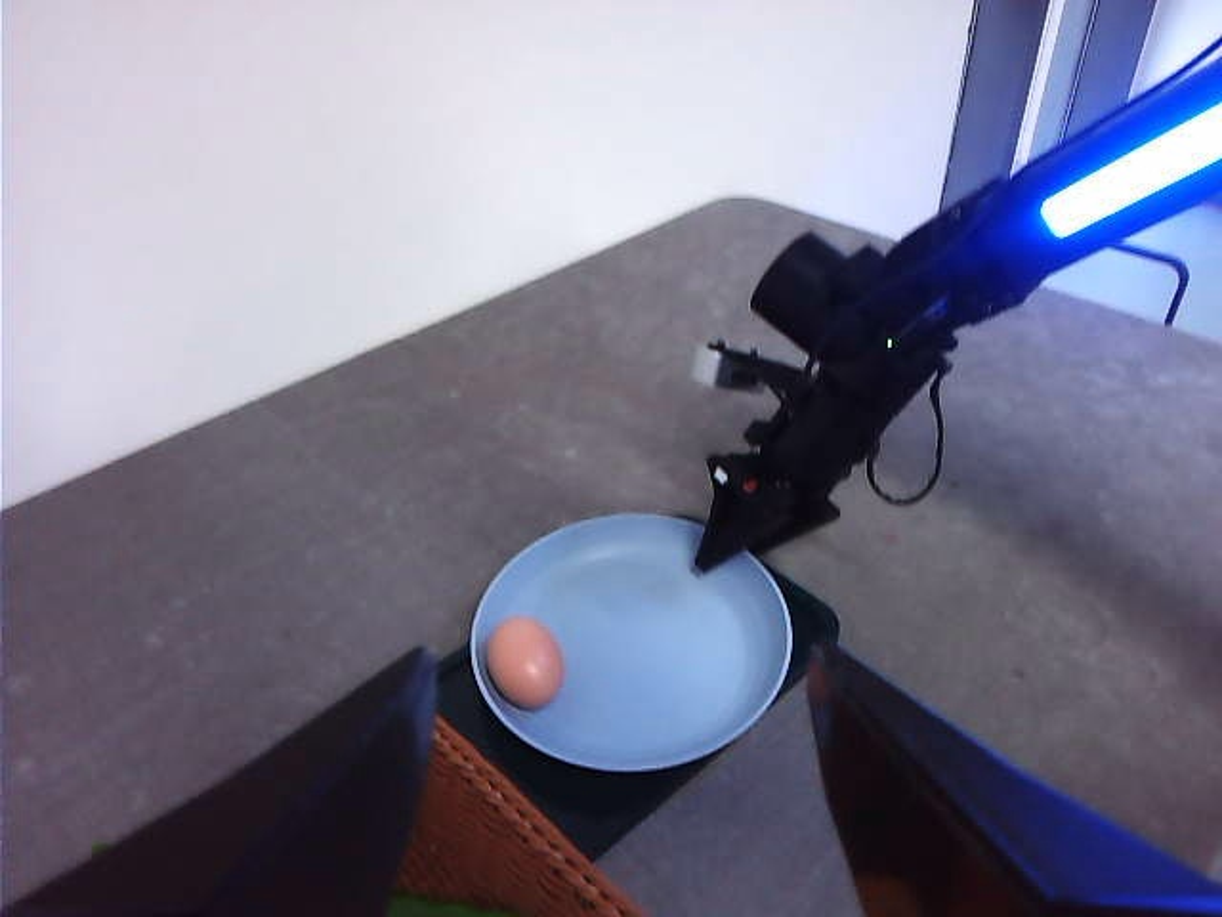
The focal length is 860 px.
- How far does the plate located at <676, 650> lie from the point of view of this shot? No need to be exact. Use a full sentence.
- Seen from the camera, the plate located at <676, 650> lies at a depth of 57 cm.
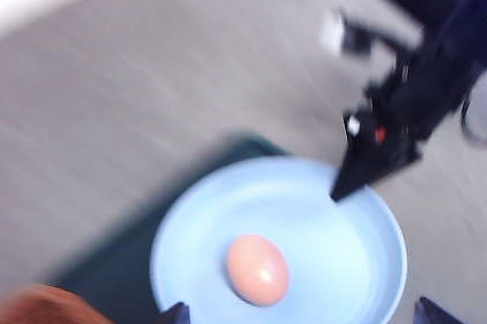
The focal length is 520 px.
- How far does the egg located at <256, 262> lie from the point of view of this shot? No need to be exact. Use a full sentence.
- Seen from the camera, the egg located at <256, 262> lies at a depth of 41 cm.
